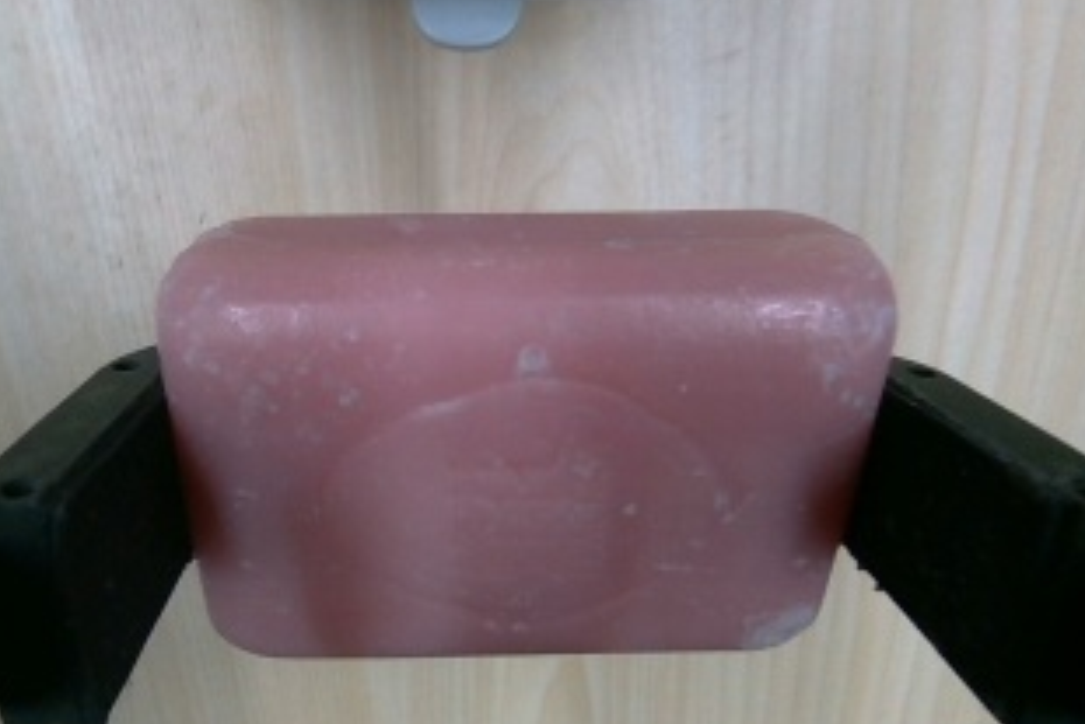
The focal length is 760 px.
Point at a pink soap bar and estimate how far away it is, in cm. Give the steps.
Pixel: (526, 414)
Endpoints: (181, 438), (870, 429)
Size in pixels = sqrt((870 - 181)^2 + (438 - 429)^2) = 689 px
Physical size ≈ 7.3 cm
Depth = focal length * physical size / size in pixels = 760 * 7.3 / 689 = 8.1 cm
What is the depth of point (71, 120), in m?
0.176
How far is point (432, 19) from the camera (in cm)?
12.9
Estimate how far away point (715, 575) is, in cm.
8.6
